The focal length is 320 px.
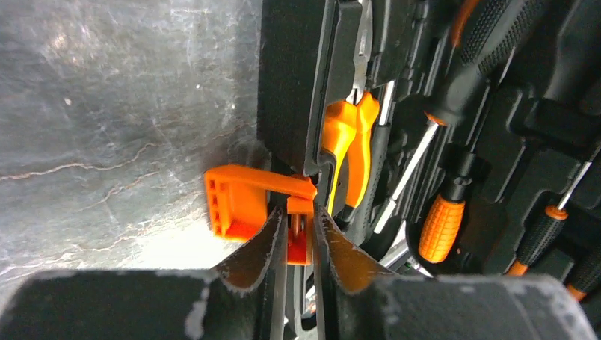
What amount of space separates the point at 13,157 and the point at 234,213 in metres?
0.08

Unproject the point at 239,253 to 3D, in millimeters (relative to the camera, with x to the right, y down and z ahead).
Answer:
(-17, 23, 90)

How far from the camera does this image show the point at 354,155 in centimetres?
18.0

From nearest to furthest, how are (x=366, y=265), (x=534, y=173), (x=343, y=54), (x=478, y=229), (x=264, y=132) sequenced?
(x=366, y=265) < (x=343, y=54) < (x=264, y=132) < (x=534, y=173) < (x=478, y=229)

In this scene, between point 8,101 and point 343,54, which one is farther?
point 343,54

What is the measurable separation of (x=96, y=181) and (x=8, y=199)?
0.85 inches

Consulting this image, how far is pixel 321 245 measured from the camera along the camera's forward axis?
0.313ft

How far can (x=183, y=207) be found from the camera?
0.446ft

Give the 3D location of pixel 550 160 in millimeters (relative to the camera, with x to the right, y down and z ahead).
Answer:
(128, -5, 162)

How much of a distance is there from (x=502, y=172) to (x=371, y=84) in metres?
0.10

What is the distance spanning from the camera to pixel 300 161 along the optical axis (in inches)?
5.15

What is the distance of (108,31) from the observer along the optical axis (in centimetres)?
9.0

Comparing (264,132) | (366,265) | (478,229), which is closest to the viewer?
(366,265)

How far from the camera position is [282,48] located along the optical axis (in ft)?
0.40

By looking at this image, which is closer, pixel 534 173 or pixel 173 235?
pixel 173 235

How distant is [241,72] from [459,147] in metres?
0.14

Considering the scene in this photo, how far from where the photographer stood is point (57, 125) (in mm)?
90

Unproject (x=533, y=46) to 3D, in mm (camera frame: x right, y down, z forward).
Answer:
(111, -59, 152)

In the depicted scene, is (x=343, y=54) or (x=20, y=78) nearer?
(x=20, y=78)

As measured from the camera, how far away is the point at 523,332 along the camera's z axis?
1.17 inches

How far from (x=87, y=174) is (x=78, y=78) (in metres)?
0.03

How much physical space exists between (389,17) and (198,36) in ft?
0.27

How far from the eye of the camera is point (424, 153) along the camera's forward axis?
20.3 centimetres
